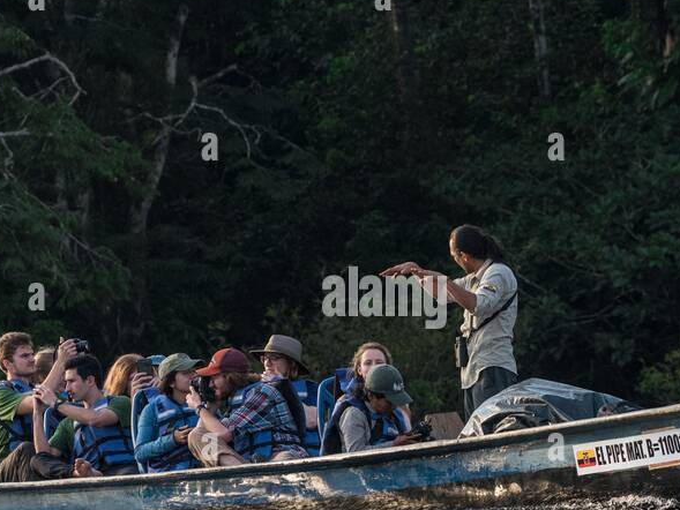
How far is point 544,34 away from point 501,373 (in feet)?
93.9

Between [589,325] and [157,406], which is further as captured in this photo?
[589,325]

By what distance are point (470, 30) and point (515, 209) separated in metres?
3.96

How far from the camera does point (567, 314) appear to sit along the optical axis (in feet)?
131

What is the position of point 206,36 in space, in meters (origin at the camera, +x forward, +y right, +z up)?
(45.97, -2.36, 3.86)

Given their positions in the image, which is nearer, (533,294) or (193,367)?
(193,367)

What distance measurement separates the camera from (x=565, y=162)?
41810 mm

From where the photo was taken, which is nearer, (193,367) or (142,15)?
(193,367)

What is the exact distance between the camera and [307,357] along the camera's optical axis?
1524 inches

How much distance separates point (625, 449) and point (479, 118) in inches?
1165

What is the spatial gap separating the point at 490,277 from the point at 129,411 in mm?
3382

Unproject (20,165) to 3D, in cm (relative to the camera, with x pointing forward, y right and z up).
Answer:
(3640, -447, 125)

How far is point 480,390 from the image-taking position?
51.7 ft

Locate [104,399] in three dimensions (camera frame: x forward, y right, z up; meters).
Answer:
(17.60, -1.60, -0.98)

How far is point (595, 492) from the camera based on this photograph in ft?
48.9

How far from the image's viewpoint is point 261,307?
43683 millimetres

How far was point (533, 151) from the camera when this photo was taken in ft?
139

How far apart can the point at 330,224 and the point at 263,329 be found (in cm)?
226

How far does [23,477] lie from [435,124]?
1051 inches

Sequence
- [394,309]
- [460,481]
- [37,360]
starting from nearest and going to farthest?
[460,481] < [37,360] < [394,309]

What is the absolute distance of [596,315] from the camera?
40.4m

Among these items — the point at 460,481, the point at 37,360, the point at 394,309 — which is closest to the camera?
the point at 460,481

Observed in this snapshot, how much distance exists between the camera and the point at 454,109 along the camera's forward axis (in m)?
43.9
